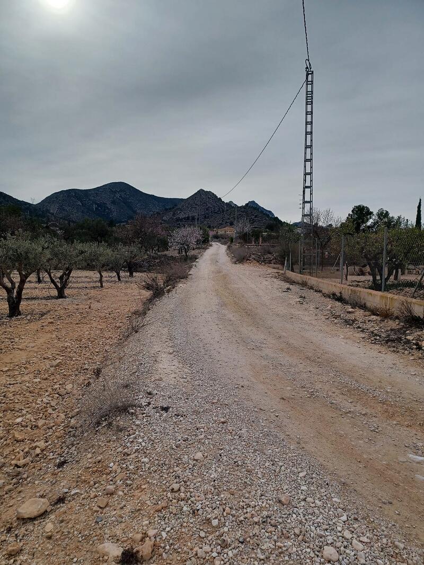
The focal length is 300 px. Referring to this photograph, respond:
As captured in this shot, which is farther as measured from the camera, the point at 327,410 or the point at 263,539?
the point at 327,410

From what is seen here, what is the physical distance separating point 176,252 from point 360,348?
152ft

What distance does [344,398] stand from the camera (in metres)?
4.06

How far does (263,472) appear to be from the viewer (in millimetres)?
2762

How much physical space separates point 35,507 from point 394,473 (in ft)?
10.4

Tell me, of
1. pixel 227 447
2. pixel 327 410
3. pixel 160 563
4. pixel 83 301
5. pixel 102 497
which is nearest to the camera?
pixel 160 563

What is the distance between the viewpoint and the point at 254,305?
10.6 meters

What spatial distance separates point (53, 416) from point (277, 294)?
977cm

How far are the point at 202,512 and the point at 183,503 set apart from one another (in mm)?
181

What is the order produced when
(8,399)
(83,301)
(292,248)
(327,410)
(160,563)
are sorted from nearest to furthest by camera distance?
(160,563)
(327,410)
(8,399)
(83,301)
(292,248)

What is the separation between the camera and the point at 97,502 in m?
2.57

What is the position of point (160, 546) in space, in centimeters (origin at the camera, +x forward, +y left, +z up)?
(213, 36, -185)

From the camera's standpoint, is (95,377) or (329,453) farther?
(95,377)

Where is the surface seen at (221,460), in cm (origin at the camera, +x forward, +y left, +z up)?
(293, -9, -172)

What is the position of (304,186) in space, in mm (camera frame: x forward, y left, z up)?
(16562, -5040, 5227)

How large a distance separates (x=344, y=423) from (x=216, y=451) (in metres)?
1.55

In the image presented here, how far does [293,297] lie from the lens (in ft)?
38.2

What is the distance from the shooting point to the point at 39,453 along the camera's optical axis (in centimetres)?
356

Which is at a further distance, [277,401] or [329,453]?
[277,401]

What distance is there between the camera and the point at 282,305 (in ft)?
33.9

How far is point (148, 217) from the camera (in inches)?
1750

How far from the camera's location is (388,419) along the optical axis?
3.58 m

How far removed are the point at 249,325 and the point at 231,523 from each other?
582cm
